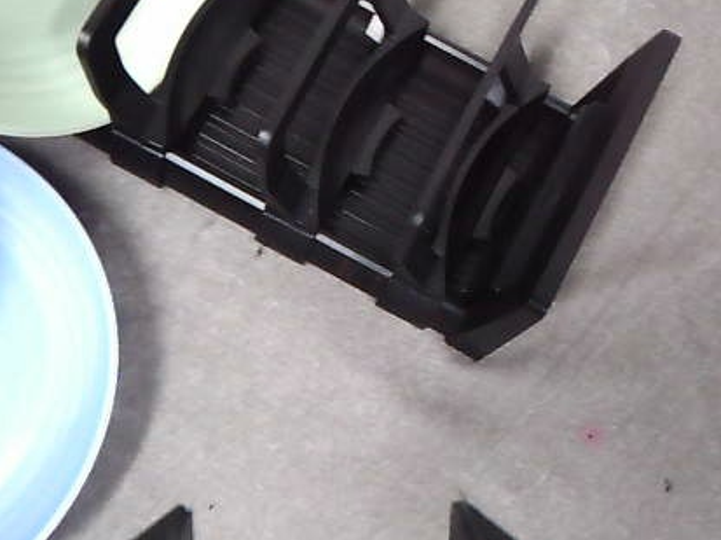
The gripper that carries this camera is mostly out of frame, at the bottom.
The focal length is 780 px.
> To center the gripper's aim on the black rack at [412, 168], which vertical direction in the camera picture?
up
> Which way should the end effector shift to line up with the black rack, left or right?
right
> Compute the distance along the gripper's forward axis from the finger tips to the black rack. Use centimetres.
about 24.0 cm
